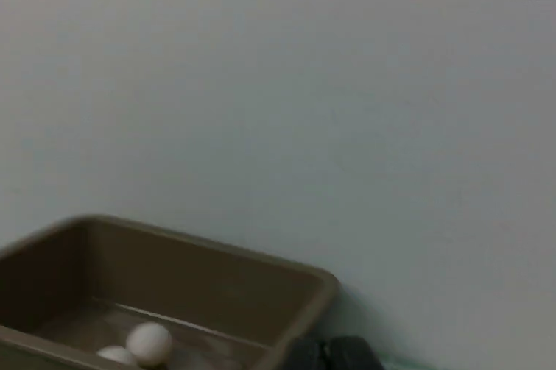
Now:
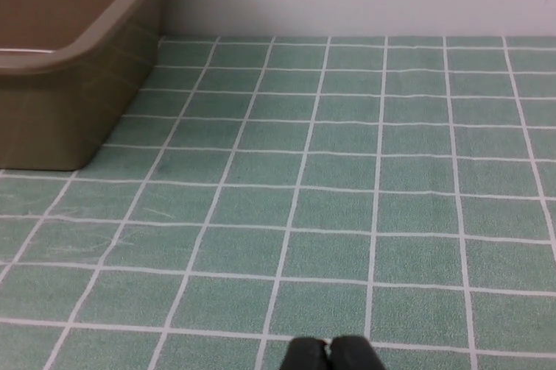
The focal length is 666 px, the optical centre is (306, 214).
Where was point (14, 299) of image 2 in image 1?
out of view
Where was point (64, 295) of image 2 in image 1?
out of view
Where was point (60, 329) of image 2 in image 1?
out of view
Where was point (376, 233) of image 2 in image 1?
out of view
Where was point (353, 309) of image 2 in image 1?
out of view
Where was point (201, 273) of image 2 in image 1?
out of view
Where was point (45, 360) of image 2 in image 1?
out of view
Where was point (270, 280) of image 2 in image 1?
out of view
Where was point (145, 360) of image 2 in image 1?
out of view
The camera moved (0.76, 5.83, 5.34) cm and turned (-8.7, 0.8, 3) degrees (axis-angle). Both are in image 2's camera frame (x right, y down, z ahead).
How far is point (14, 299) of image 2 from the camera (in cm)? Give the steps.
Same point in image 1: out of view, so can't triangulate
Estimated depth: about 32.4 cm
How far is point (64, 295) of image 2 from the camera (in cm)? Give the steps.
Same point in image 1: out of view, so can't triangulate
Estimated depth: about 32.2 cm
